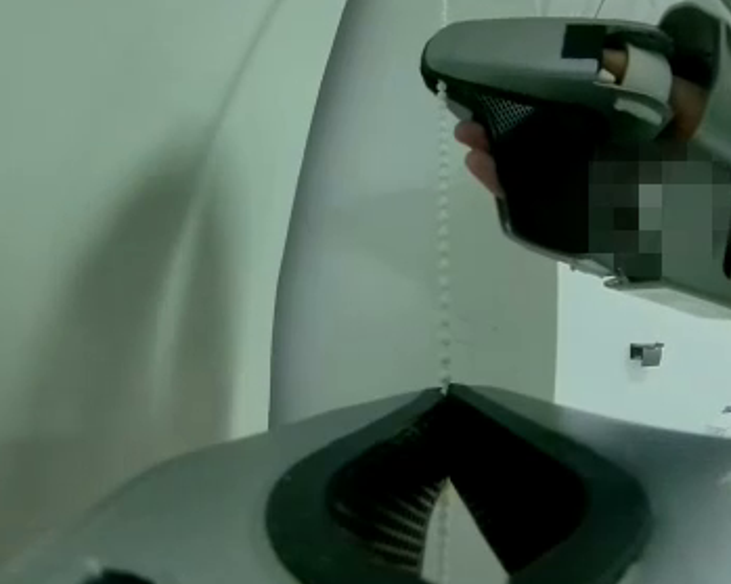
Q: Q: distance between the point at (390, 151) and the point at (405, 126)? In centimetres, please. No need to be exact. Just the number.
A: 3
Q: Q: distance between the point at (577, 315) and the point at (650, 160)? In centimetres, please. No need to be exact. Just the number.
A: 176
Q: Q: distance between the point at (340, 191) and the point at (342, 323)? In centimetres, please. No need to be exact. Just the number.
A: 10
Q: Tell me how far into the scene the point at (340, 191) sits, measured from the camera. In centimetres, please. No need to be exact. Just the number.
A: 25
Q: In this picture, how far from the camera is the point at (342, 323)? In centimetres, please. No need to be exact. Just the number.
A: 24
